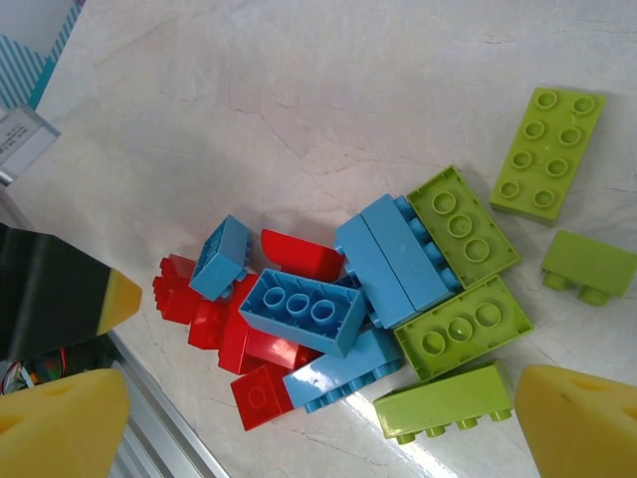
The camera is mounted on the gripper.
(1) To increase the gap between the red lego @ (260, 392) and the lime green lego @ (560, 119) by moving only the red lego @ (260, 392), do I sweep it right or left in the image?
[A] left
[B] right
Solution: A
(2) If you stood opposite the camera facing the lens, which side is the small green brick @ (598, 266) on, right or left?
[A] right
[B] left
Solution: B
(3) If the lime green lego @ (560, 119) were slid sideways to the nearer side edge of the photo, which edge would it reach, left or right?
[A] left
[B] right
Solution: B
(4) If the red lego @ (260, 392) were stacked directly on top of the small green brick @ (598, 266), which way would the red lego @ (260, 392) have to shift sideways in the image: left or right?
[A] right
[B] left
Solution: A
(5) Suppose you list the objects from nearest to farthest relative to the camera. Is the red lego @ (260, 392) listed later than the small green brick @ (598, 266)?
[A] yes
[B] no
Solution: A
